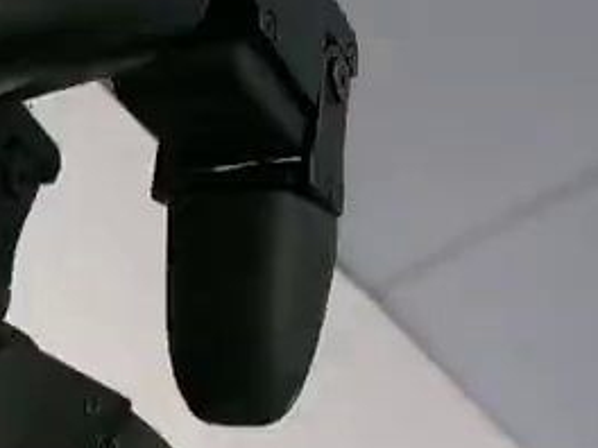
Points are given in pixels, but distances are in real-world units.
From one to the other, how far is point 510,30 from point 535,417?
0.242 meters

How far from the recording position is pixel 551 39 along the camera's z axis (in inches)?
15.00

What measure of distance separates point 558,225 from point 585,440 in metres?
0.157

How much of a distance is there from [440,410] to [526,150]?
167 mm

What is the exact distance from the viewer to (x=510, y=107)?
40.3 centimetres

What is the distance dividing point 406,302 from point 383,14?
0.168m

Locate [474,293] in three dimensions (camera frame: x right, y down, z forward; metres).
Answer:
(0.091, 0.037, 0.475)

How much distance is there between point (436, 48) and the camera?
394 mm

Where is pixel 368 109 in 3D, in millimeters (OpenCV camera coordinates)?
(31, -53, 419)

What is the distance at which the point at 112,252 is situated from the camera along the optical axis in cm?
36.9

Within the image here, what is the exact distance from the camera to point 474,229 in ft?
1.475

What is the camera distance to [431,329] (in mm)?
499

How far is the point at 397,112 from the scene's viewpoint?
1.366ft

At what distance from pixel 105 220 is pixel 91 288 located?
3.9 centimetres

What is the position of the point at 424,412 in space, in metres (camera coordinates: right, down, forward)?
(0.068, 0.104, 0.493)

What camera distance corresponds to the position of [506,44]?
386mm

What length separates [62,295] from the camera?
334mm
